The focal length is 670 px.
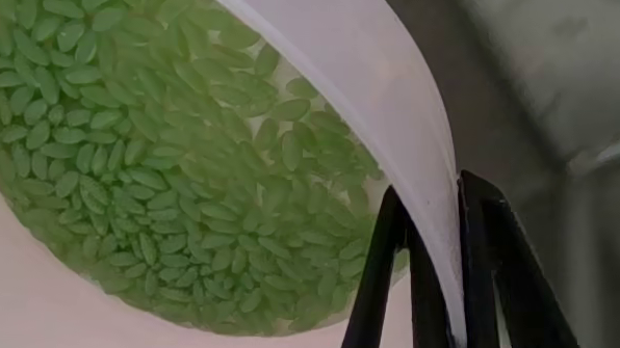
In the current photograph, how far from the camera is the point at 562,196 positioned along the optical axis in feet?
1.335

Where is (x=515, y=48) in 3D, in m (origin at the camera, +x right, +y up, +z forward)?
(0.119, 0.073, 0.382)

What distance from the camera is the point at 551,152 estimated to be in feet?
1.313

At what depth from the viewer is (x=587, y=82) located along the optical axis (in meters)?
0.375

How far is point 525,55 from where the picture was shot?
0.381m

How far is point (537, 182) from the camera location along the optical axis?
412 millimetres

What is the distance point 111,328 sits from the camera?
18.3 cm

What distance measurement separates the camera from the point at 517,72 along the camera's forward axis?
388 mm

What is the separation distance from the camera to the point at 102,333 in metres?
0.182

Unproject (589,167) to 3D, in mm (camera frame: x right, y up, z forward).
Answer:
(171, 4, 397)

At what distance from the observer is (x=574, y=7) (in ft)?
1.177

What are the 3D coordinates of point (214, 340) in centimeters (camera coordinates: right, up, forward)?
(-2.5, -4.5, 18.0)
